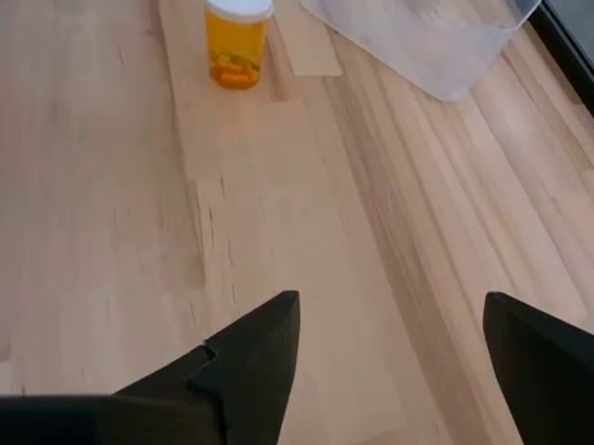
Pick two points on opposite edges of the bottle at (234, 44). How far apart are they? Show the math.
True span ≈ 3.9 cm
Opposite edges: (207, 44), (264, 44)
Span in pixels = 264 − 207 = 57 px
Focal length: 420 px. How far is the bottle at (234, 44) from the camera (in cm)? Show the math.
Depth = focal length × true span / span in pixels = 420 × 3.9 / 57 = 28.7 cm
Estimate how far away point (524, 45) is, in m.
0.45
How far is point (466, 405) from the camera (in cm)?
24.8
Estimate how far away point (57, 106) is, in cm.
27.0
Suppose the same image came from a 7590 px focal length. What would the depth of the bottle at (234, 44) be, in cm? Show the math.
Depth = focal length × true span / span in pixels = 7590 × 3.9 / 57 = 519.3 cm
